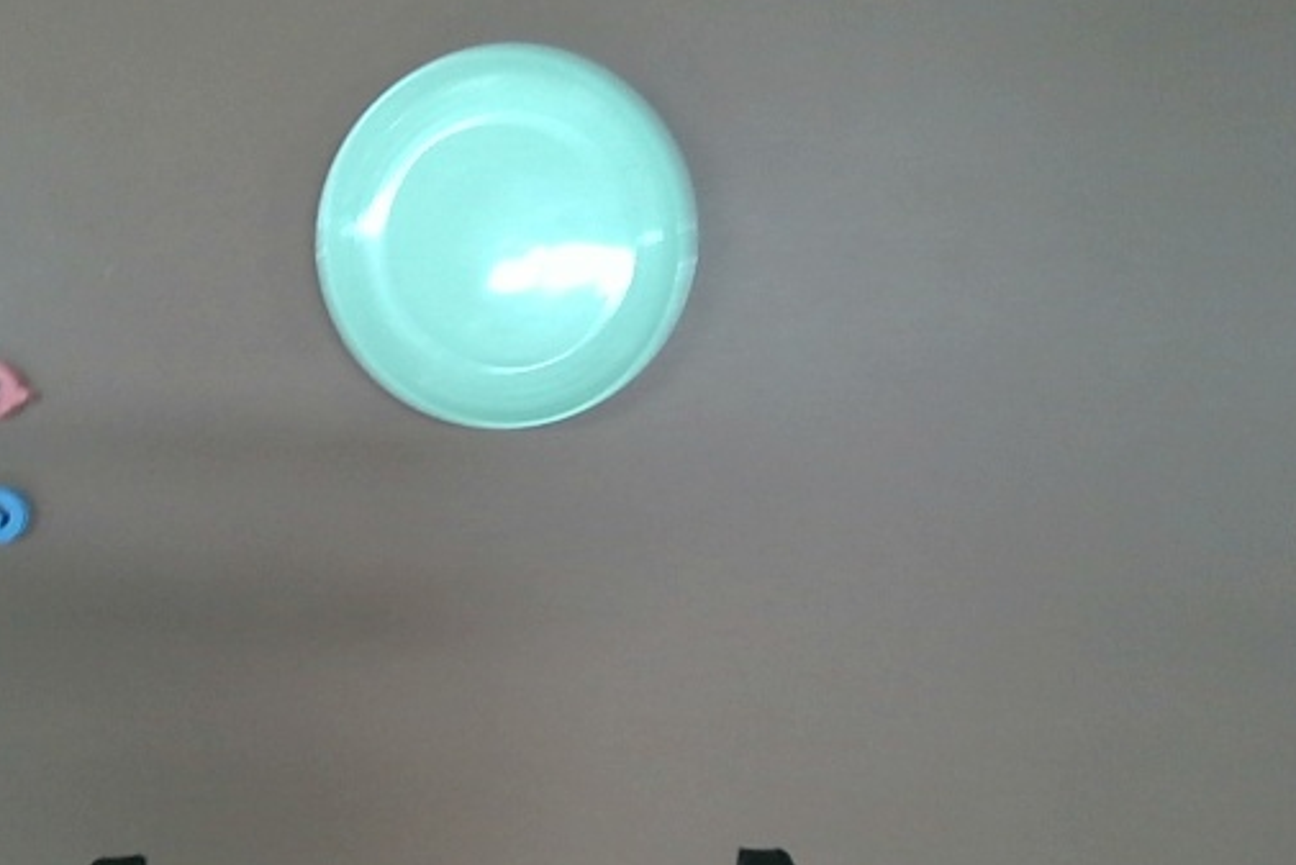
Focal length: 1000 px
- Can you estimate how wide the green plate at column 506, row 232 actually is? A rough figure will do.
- 204 mm.
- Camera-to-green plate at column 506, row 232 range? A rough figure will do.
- 546 mm.
